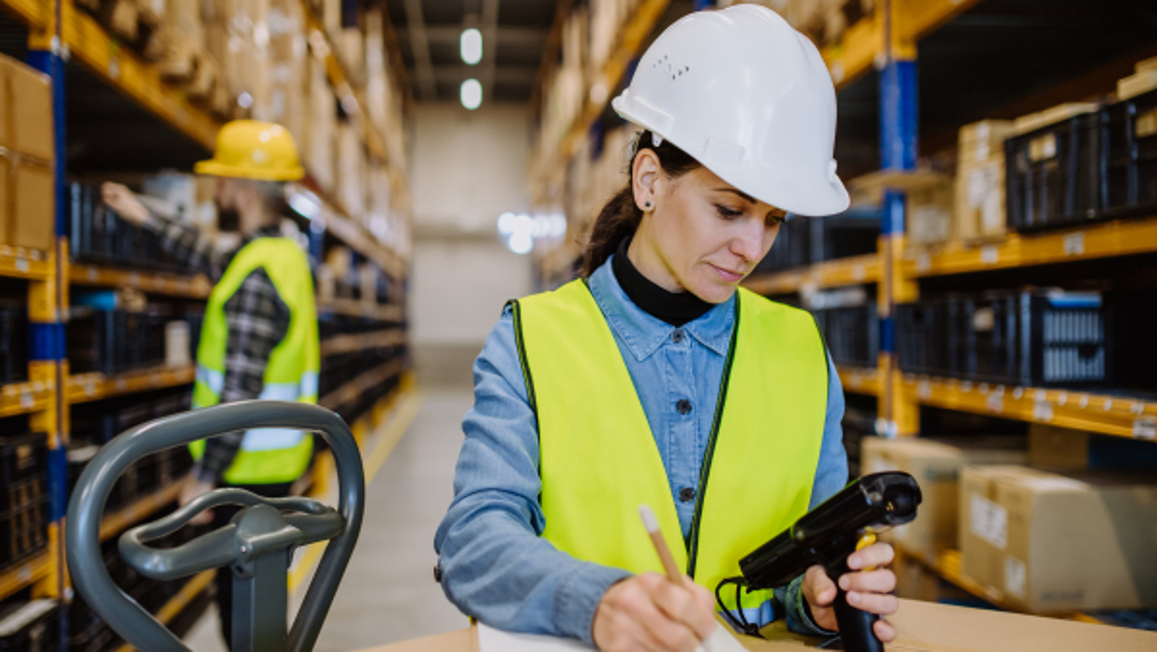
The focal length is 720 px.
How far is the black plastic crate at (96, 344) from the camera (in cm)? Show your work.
Endpoints: (93, 308), (93, 371)
Actual size ~ 24.3 cm
Size in the image = 371 - 308 = 63 px
Depth = focal length * actual size / size in the image = 720 * 24.3 / 63 = 277.7 cm
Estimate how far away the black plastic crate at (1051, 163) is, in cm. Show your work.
Endpoints: (1054, 122), (1053, 226)
Actual size ~ 29.9 cm
Size in the image = sqrt((1054 - 1053)**2 + (226 - 122)**2) = 104 px
Depth = focal length * actual size / size in the image = 720 * 29.9 / 104 = 207.0 cm
